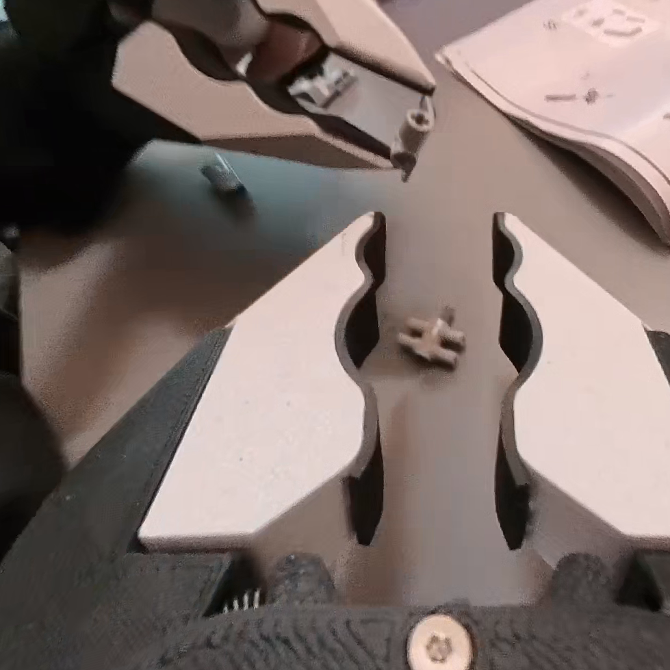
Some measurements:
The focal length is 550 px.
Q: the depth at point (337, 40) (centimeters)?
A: It's roughly 13.7 centimeters from the lens.
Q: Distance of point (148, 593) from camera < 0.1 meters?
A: yes
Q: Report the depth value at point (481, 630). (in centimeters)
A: Point (481, 630) sits about 5.3 centimeters away.
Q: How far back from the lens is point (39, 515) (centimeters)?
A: The camera is 7.6 centimeters from point (39, 515).
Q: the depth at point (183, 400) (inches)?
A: Point (183, 400) sits about 3.4 inches away.
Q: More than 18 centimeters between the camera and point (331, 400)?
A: no
